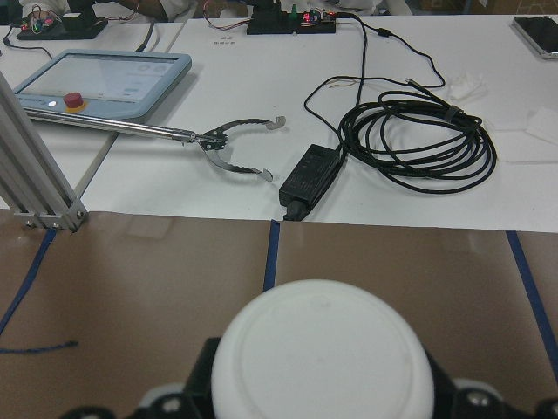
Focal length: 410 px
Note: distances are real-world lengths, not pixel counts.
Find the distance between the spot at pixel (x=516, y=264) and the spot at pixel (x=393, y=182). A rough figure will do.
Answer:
219 mm.
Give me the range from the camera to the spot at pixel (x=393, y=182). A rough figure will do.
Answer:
569 mm.
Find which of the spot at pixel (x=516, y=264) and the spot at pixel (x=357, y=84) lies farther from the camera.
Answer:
The spot at pixel (x=357, y=84).
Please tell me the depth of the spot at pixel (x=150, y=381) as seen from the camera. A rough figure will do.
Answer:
329 mm.
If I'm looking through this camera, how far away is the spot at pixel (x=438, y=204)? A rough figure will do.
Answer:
536 mm.
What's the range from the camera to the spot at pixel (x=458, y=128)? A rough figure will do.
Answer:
625 mm.
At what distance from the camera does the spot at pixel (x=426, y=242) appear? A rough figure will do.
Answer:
404 mm.
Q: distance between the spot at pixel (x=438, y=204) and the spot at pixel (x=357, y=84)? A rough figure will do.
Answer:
312 mm.
